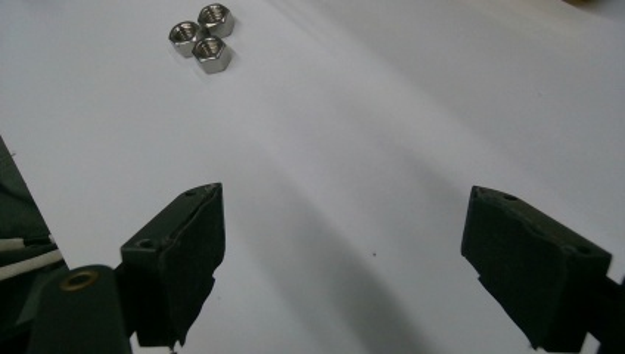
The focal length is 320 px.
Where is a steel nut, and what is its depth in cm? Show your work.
Location: (184, 34)
Edges: (175, 49), (198, 26)
Size in the image = √((198 − 175)² + (49 − 26)²) = 33 px
Physical size ≈ 2.3 cm
Distance from the camera = focal length × physical size / size in the image = 320 × 2.3 / 33 = 22.3 cm
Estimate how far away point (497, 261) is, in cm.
8.2
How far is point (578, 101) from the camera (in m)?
0.17
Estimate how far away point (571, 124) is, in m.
0.17
